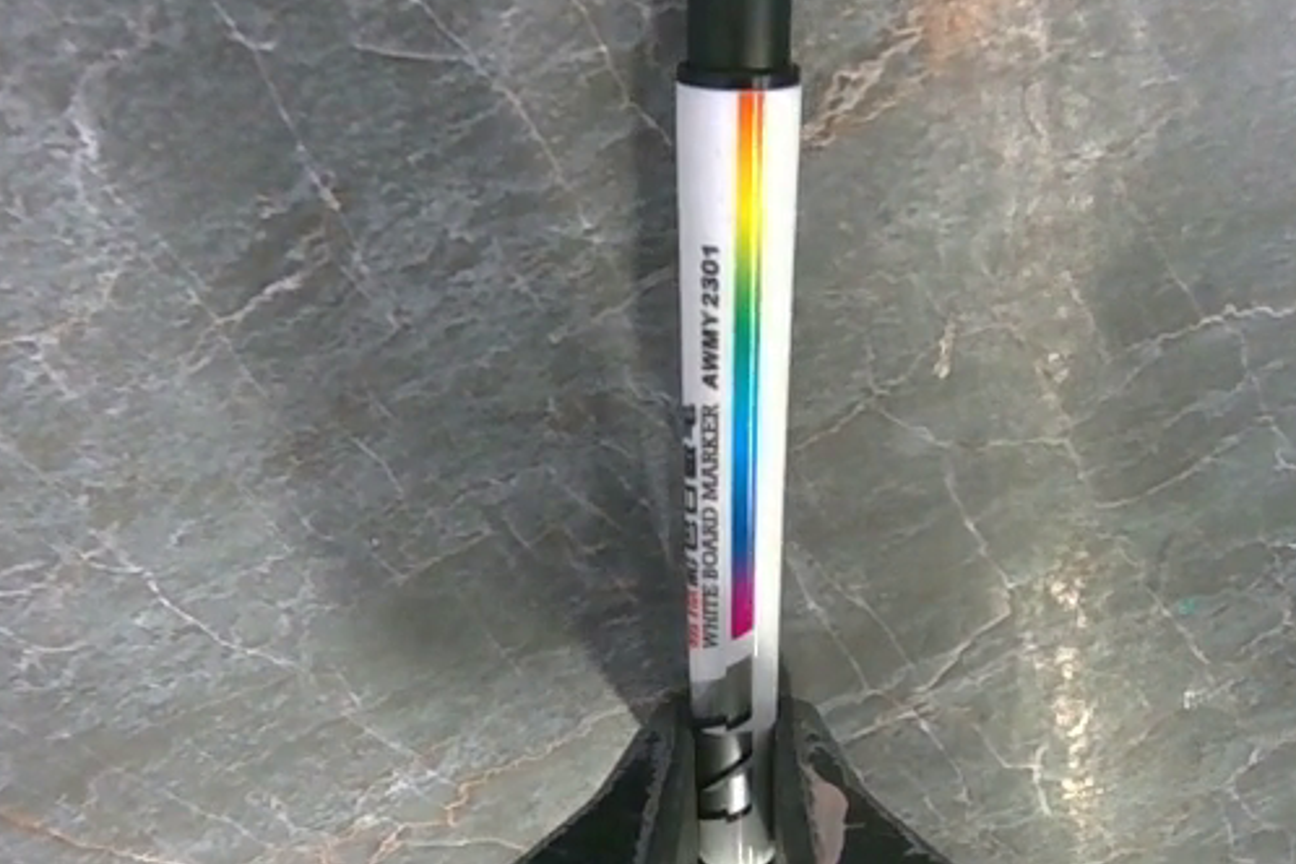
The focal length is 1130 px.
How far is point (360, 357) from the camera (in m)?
0.11
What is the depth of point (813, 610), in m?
0.14
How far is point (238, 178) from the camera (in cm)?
10.1
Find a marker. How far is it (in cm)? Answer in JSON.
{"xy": [735, 76], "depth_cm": 9.6}
